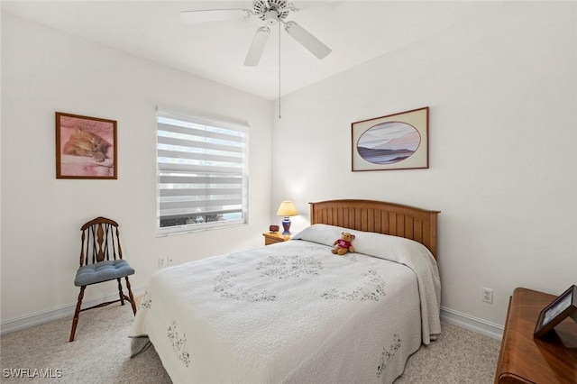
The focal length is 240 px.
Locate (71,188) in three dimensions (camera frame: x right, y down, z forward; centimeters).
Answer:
(-208, -3, 233)

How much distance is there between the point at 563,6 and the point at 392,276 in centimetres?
224

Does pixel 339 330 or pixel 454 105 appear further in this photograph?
pixel 454 105

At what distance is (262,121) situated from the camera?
3.90 m

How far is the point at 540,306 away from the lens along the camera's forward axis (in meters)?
1.53

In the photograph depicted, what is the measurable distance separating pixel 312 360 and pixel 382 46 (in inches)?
108

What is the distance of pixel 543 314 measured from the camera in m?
1.32

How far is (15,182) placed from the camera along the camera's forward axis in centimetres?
207

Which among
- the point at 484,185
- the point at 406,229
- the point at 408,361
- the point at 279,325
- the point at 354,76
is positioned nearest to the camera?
the point at 279,325

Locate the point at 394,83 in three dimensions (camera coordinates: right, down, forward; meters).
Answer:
(1.12, -1.14, 2.56)

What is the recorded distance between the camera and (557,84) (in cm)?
172

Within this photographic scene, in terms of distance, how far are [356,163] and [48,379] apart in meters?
3.11

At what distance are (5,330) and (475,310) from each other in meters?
3.95

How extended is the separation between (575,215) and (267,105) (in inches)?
142

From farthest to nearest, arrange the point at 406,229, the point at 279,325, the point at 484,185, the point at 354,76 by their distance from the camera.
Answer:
the point at 354,76 > the point at 406,229 > the point at 484,185 > the point at 279,325

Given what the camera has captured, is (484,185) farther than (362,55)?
No

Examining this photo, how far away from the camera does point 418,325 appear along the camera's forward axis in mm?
1815

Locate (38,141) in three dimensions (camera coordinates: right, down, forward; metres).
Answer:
(-2.22, -0.45, 2.16)

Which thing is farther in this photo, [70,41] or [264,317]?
[70,41]

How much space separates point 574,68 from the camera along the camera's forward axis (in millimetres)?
1665

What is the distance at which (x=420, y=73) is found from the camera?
7.78 feet

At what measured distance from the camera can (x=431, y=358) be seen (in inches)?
68.2

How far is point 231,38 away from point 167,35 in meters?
0.61
